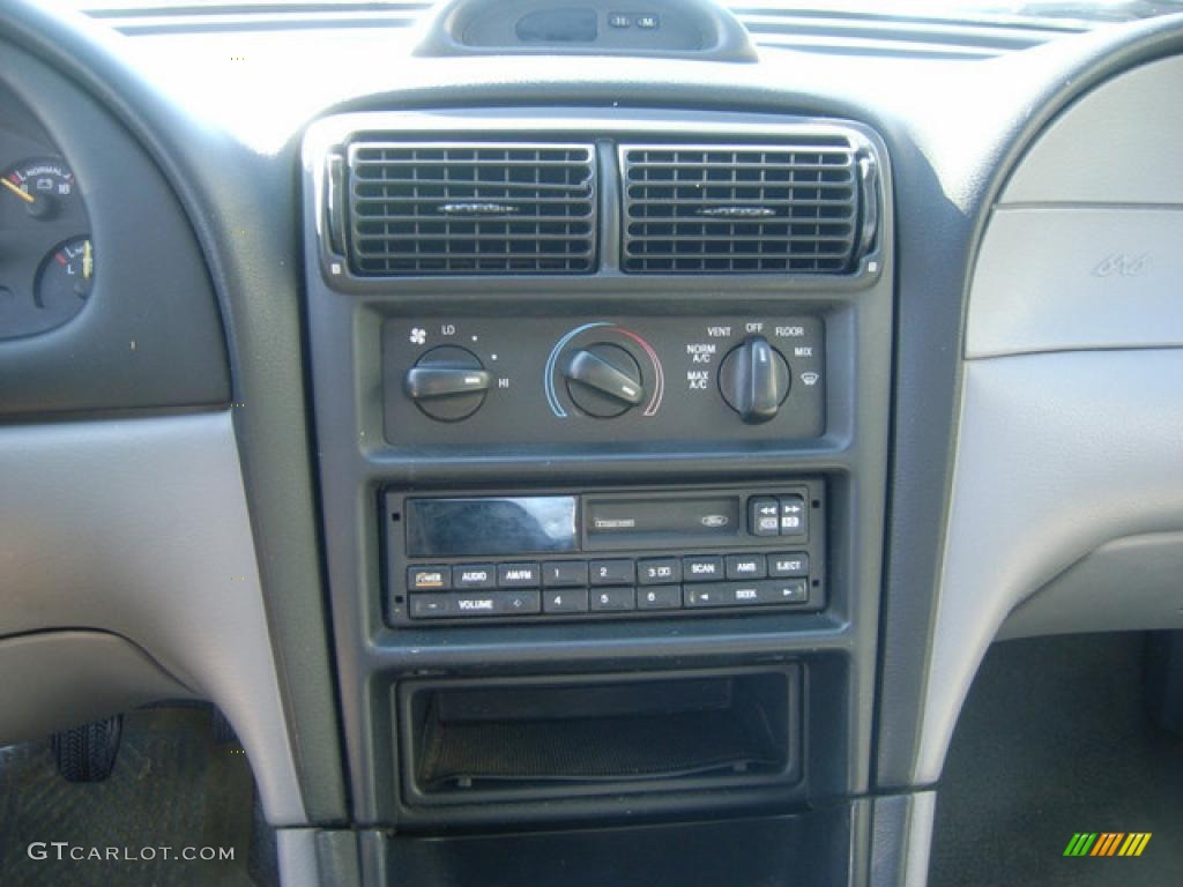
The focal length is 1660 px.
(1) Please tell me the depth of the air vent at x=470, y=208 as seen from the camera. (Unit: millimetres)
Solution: 732 millimetres
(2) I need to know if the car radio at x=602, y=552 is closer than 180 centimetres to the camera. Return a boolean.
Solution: true
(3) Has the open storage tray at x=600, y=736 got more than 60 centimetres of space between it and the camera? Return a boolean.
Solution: true
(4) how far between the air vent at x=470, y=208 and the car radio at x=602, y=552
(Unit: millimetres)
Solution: 170 millimetres
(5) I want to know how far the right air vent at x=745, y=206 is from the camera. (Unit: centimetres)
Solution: 75.0 centimetres
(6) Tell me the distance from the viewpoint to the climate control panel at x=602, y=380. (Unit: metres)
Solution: 0.753 metres
